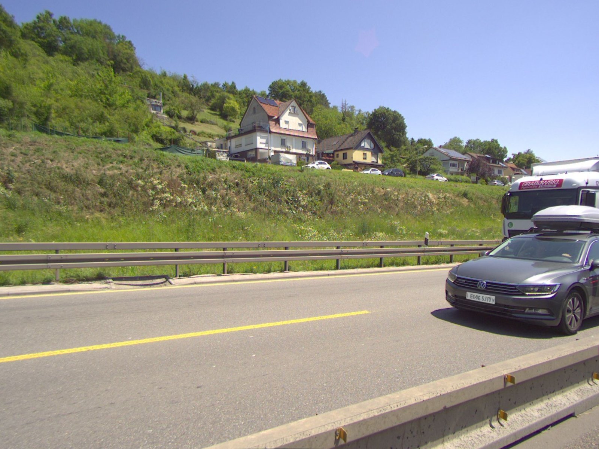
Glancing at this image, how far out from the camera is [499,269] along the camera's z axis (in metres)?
6.45

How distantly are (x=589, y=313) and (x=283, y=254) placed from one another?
697 cm

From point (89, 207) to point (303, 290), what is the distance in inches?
574

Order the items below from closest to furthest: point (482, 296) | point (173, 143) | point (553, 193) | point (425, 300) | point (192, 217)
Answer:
point (482, 296) → point (425, 300) → point (553, 193) → point (192, 217) → point (173, 143)

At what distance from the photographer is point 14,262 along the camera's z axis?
288 inches

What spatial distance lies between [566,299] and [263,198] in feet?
67.9

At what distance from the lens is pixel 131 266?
10.1 m

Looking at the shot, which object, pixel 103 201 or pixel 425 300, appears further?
pixel 103 201

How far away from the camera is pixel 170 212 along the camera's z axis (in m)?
19.8

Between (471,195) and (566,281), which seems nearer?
(566,281)

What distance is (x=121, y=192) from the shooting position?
1949cm

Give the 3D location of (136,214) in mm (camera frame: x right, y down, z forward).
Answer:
(-8521, -489, 18856)

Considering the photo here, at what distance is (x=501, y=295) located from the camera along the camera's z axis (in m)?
6.46

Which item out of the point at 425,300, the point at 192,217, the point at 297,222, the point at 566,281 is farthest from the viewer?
the point at 297,222

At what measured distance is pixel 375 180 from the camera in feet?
137

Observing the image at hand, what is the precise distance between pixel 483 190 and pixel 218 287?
5834 centimetres

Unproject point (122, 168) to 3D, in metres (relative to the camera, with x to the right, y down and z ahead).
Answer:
(-10.54, -3.20, 21.42)

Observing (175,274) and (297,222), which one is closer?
(175,274)

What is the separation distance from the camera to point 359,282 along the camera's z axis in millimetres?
9445

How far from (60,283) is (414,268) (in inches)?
402

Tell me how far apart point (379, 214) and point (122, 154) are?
1987cm

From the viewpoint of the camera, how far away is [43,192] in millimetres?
17160

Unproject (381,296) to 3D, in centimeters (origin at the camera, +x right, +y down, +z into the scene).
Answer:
(168, 143, 767)
